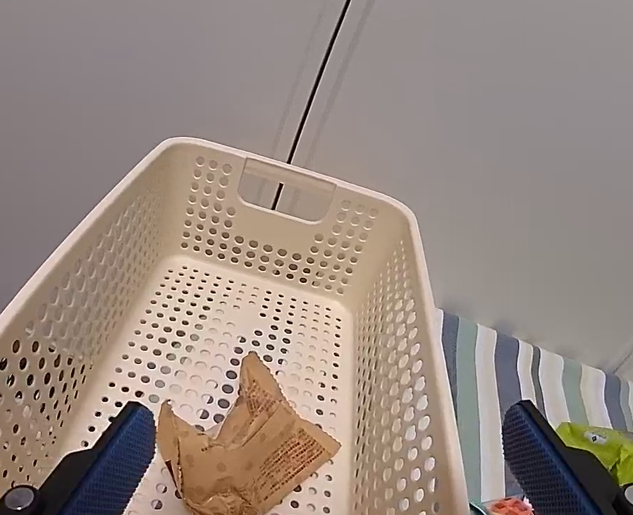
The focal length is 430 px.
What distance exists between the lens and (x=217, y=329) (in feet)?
1.001

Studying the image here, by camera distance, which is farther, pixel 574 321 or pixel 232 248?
pixel 574 321

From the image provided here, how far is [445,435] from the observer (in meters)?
0.161

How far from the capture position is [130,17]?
308 mm

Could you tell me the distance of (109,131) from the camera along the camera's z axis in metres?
0.368

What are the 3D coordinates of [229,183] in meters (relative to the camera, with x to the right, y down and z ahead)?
(-0.065, -0.056, 0.320)

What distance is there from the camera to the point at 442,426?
0.167 m

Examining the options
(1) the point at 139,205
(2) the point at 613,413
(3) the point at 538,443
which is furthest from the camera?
(2) the point at 613,413

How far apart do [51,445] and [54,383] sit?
3.7 centimetres

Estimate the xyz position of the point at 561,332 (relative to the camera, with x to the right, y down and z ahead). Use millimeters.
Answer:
(263, 77, 411)

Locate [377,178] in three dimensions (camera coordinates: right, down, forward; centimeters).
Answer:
(5.1, -6.7, 36.0)

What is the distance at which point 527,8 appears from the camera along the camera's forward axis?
26.3 centimetres

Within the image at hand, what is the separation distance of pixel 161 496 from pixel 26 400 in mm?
89

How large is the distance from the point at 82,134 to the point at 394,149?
0.971 feet

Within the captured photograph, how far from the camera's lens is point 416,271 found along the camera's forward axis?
0.856 ft

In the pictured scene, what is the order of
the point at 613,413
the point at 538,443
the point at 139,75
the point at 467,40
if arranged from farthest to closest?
the point at 613,413, the point at 139,75, the point at 467,40, the point at 538,443

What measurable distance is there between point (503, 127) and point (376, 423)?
0.247 metres

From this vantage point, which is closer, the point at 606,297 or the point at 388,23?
the point at 388,23

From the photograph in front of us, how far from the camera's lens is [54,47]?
326 millimetres

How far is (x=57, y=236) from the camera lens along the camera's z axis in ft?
1.458

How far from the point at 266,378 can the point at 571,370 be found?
353mm

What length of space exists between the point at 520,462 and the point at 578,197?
0.324 m
